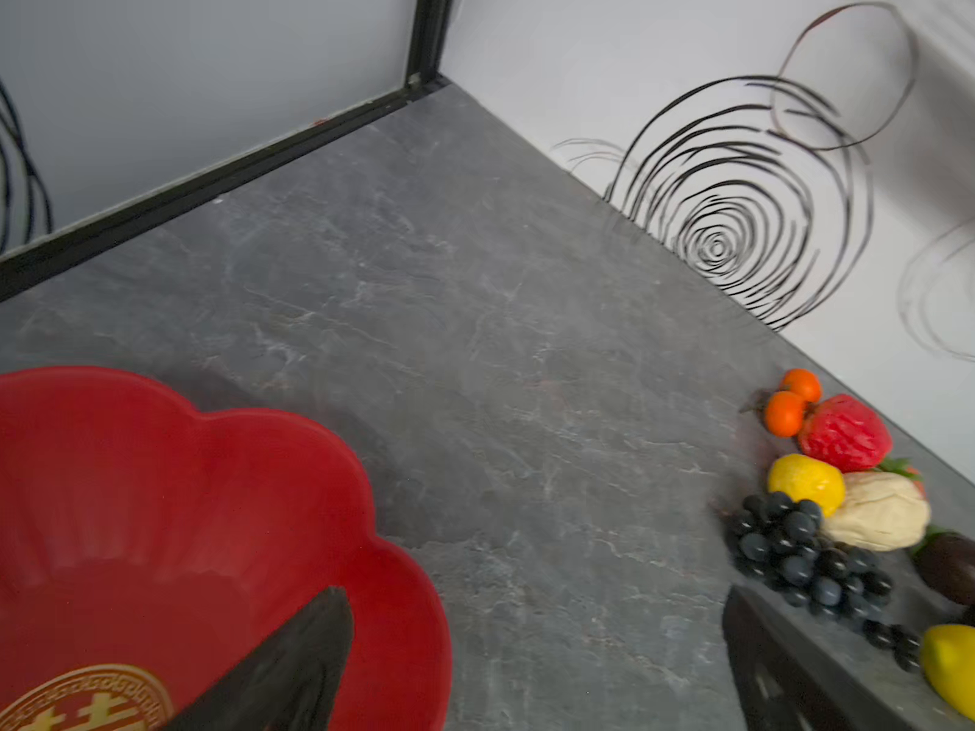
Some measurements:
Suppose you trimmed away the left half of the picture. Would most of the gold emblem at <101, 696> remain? No
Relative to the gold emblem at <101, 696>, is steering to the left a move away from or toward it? Toward
